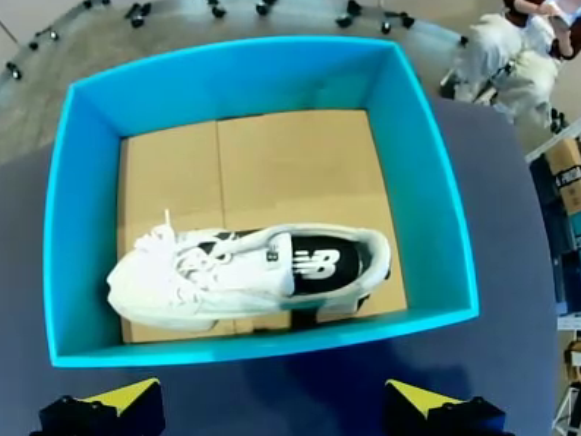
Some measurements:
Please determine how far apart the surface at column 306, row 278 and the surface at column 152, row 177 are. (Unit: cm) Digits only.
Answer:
23.9
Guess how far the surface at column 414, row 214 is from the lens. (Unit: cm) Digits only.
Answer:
32.2
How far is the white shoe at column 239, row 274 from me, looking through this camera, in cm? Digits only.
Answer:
25.1
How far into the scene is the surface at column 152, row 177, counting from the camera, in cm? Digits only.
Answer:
37.7
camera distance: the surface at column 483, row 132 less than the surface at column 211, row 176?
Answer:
no
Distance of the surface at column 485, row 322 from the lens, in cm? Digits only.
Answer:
35.4
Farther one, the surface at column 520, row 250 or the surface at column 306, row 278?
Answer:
surface at column 520, row 250
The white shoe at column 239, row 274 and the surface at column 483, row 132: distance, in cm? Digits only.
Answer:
47.7
